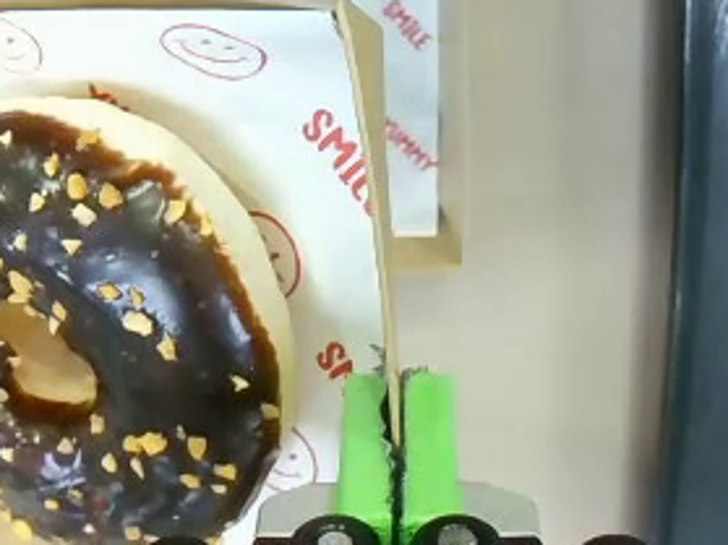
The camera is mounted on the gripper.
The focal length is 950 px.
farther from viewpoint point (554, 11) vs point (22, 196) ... point (554, 11)
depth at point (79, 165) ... 14 centimetres
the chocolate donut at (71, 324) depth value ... 14 centimetres
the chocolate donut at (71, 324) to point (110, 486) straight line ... 3 centimetres
